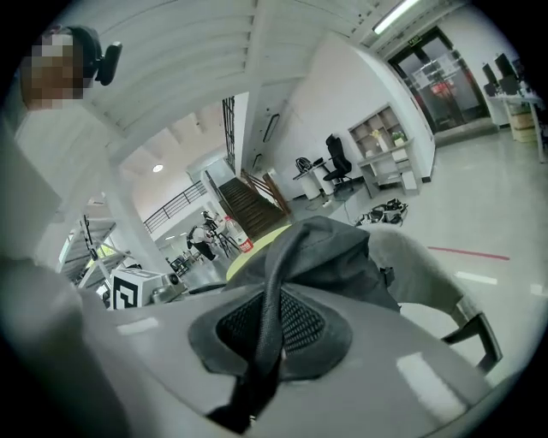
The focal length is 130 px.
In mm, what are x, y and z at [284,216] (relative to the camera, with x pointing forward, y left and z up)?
(3591, -295, 84)

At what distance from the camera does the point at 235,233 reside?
2.741 feet

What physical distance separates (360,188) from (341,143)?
0.98 meters

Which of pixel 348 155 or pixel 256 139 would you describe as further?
pixel 256 139

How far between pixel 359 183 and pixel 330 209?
0.96 meters

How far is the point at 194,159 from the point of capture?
20.490 ft

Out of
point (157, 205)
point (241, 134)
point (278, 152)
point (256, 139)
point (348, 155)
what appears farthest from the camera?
point (157, 205)

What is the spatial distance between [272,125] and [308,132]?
3.012 feet

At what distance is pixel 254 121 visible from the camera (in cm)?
284.6

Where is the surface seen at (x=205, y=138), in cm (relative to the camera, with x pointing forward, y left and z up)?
(620.2, 391.0, 464.9)

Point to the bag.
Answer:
(333, 248)

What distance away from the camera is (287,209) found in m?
3.57

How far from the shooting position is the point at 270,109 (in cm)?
267.6

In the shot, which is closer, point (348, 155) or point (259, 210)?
point (348, 155)

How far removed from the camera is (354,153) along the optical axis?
84.44 inches

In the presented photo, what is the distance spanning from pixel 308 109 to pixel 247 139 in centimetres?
174.2

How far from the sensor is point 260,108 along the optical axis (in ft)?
8.00

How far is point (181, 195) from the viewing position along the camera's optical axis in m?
6.30
